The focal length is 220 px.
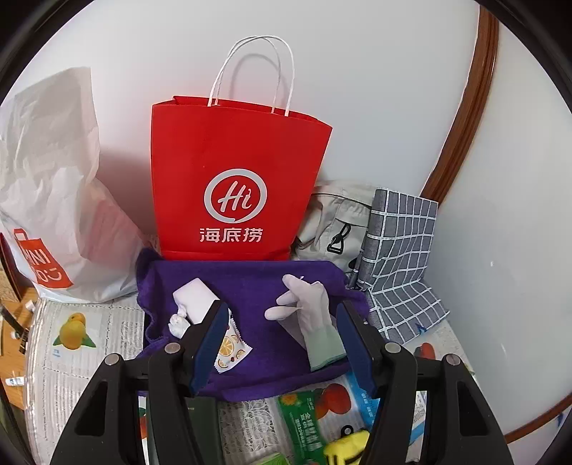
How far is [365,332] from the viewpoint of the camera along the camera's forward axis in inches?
3.31

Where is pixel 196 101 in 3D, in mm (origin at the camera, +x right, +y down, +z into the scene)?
(-130, -223, 261)

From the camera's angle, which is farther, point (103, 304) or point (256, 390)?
point (103, 304)

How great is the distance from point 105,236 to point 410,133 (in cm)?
65.4

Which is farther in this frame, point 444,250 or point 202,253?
point 444,250

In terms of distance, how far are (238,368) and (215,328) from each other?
21.5 centimetres

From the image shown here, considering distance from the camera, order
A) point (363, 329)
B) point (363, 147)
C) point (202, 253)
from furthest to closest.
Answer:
1. point (363, 147)
2. point (202, 253)
3. point (363, 329)

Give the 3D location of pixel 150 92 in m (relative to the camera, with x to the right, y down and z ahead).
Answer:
(-0.205, -0.242, 0.230)

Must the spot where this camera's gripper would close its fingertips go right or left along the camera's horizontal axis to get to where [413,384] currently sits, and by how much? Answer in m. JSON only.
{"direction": "right", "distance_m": 0.043}

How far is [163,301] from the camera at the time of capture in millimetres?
295

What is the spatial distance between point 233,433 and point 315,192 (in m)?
0.395

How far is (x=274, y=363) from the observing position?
283 mm

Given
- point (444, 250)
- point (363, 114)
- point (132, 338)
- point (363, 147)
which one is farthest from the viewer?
point (444, 250)

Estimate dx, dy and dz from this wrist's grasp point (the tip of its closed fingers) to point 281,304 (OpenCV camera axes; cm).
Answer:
(-0.2, 5.6, 22.4)

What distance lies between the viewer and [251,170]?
0.866ft

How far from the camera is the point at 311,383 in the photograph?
25.2 cm

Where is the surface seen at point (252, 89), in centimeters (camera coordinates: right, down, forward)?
(-4.9, -26.0, 28.7)

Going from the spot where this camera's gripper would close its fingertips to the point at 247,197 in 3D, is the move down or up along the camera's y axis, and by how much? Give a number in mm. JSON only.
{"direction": "up", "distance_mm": 104}

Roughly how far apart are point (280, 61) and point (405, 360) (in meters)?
0.403

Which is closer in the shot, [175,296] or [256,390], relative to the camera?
[256,390]

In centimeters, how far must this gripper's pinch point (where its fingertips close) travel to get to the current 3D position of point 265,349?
20.1

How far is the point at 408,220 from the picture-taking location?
391 mm

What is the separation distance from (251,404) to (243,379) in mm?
37

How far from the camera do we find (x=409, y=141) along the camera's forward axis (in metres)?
0.450

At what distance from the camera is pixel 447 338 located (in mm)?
398

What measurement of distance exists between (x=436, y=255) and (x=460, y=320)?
23.6cm

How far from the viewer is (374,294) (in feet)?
1.399
